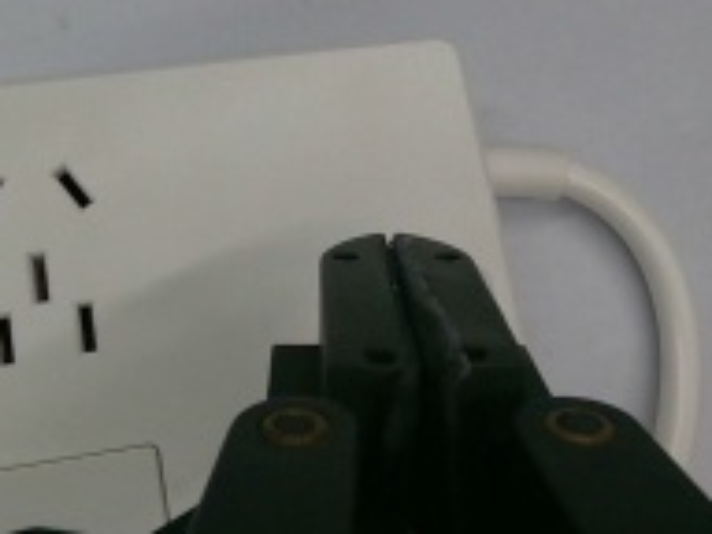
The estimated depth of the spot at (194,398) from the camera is 12.6 centimetres.
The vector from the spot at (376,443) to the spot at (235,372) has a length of 5.3 centimetres.
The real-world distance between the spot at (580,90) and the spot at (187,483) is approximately 11.7 centimetres.
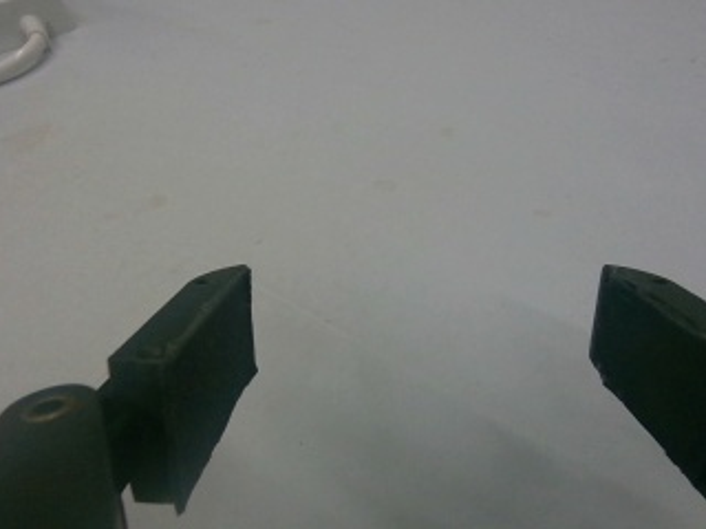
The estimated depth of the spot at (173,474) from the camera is 6.6 centimetres.
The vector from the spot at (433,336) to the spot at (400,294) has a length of 1.9 centimetres.
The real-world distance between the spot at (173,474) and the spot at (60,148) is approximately 21.4 centimetres.
